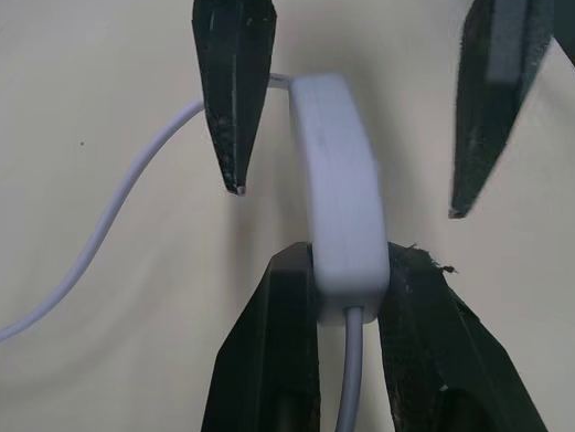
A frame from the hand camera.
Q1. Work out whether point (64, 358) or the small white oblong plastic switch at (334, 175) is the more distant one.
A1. Point (64, 358).

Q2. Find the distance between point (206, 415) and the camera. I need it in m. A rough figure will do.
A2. 0.06 m.

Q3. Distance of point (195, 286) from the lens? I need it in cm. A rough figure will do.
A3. 18 cm.

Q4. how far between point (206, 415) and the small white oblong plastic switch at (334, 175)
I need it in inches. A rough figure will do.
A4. 2 in.

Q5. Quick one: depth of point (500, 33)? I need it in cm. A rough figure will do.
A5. 9 cm.

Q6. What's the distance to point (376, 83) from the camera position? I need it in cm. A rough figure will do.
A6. 24 cm.

